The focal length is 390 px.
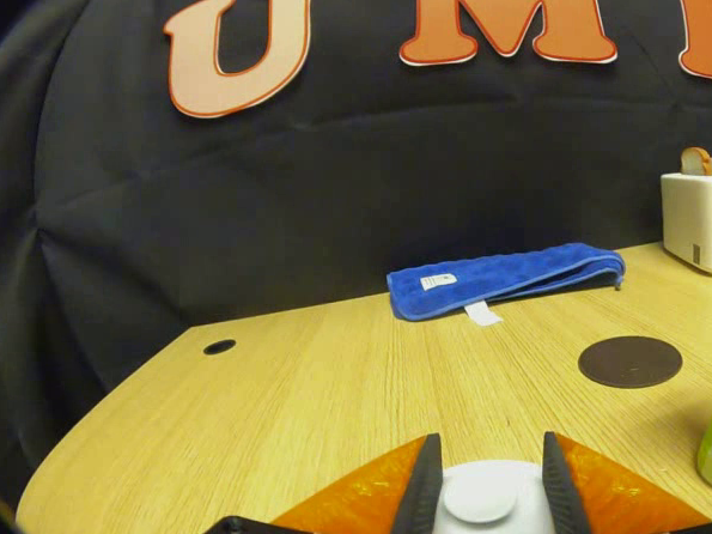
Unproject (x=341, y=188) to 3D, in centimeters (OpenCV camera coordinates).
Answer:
(-2.7, -13.9, 59.7)

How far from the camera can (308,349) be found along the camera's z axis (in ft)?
1.672

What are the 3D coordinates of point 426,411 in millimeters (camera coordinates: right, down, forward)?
(52, 136, 294)

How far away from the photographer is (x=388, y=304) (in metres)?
0.616

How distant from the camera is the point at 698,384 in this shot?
0.628 feet

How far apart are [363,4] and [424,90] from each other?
21.2cm

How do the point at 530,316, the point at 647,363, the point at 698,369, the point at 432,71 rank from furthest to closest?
the point at 432,71 > the point at 530,316 > the point at 647,363 > the point at 698,369

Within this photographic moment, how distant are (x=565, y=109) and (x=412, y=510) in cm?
60.1

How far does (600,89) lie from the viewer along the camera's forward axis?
450 millimetres

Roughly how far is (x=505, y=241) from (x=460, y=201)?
0.107 metres

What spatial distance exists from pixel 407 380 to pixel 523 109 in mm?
459

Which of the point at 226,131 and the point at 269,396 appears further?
the point at 226,131

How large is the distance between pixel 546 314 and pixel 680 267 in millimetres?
268

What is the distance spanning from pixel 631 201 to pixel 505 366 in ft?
1.438

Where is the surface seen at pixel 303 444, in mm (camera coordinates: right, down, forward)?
(-55, 162, 288)

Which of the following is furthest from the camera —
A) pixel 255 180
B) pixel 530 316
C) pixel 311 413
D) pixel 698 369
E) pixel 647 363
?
pixel 255 180

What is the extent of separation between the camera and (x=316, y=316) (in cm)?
64.0

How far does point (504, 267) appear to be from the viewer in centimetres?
54.1

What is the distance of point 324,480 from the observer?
0.771 feet

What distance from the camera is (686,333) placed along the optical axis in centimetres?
26.6

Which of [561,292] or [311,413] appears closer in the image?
[311,413]

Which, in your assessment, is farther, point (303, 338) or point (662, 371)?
point (303, 338)

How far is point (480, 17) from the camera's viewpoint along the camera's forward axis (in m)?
0.451
